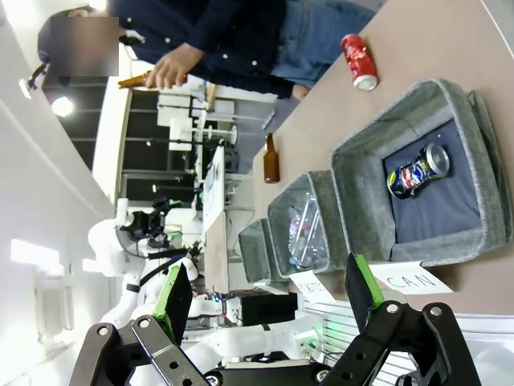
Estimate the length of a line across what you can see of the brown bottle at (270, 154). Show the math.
True size ≈ 19.1 cm
Endpoints: (269, 133), (272, 182)
Size in pixels = √((272 - 269)² + (182 - 133)²) = 49 px
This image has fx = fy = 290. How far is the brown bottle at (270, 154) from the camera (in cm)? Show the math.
Distance = focal length × true size / size in pixels = 290 × 19.1 / 49 = 113.0 cm
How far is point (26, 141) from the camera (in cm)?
194.3
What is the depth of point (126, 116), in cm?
506.4
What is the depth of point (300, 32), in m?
0.794
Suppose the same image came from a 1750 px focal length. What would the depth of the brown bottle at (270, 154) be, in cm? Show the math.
Distance = focal length × true size / size in pixels = 1750 × 19.1 / 49 = 682.1 cm
